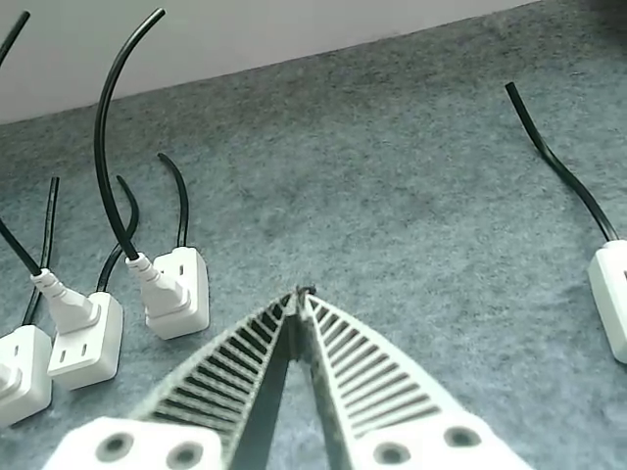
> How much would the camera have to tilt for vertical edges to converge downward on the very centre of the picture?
42 degrees
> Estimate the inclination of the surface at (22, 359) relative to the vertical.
77 degrees
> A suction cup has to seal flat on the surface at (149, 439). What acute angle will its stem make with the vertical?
28 degrees
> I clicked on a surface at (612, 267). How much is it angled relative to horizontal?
9 degrees
